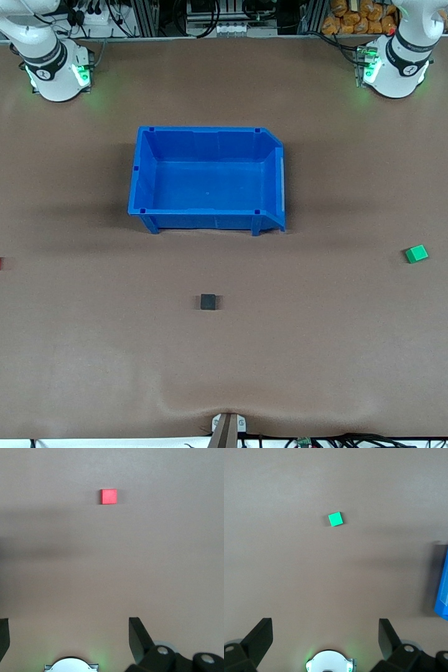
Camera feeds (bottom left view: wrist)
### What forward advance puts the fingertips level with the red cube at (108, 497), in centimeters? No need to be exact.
36 cm

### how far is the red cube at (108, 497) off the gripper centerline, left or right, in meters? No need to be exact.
0.08 m right

